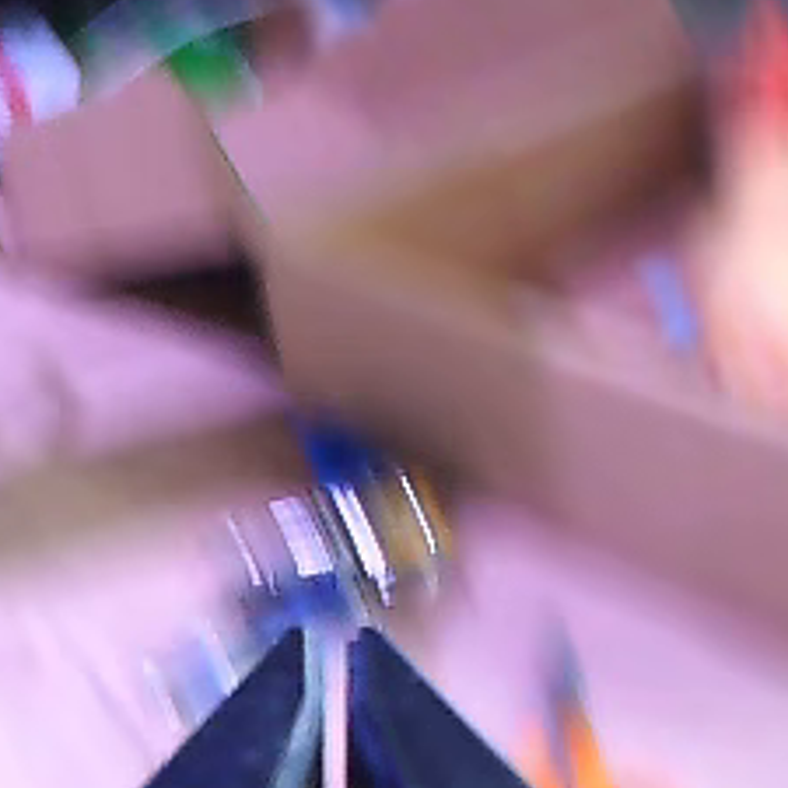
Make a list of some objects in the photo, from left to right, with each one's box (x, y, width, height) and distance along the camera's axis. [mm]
1. small metallic blue object: [151, 420, 294, 308]; 420 mm
2. blue object: [641, 256, 59, 98]; 553 mm

